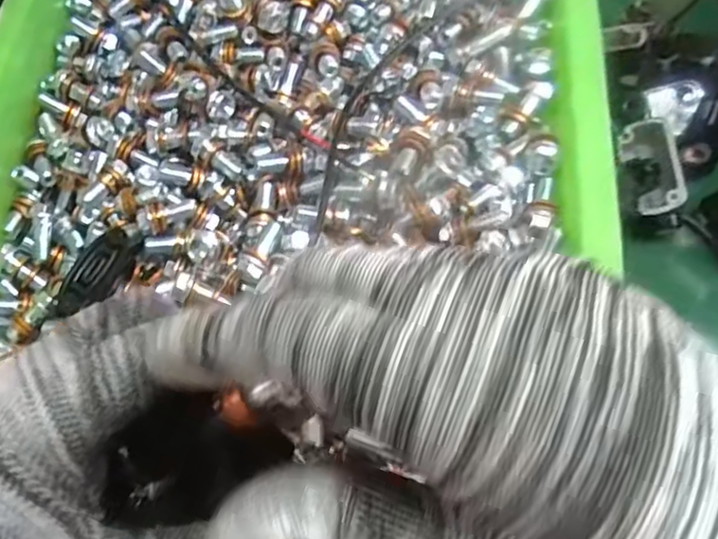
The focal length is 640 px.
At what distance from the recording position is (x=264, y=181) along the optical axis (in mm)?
317

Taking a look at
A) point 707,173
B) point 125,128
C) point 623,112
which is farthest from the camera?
point 707,173

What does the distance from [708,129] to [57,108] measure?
37.7 centimetres

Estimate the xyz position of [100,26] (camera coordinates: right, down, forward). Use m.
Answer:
(-0.149, -0.138, 0.351)

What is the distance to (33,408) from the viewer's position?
150mm

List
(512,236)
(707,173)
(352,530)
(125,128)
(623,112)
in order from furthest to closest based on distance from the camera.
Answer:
1. (707,173)
2. (623,112)
3. (125,128)
4. (512,236)
5. (352,530)

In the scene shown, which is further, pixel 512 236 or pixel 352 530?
pixel 512 236

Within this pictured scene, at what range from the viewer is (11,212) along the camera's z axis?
306 millimetres

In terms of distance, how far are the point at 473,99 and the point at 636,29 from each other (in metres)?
0.15

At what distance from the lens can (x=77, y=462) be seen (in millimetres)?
154

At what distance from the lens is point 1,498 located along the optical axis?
0.14m

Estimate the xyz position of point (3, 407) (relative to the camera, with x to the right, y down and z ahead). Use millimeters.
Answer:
(-92, 36, 150)

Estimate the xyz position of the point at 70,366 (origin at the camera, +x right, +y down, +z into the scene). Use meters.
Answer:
(-0.078, 0.026, 0.160)

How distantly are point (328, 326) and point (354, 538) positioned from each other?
4.7 cm

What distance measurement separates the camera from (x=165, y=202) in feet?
0.99

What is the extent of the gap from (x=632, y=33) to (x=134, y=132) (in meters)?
0.30

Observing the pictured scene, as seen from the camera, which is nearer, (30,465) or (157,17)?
(30,465)

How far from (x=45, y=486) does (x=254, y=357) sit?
0.07 m

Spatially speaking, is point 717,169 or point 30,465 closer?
point 30,465

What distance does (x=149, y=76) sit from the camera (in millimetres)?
335

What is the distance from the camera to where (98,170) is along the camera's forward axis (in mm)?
315

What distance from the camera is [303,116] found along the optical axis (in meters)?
0.32

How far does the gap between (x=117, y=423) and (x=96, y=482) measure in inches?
0.73
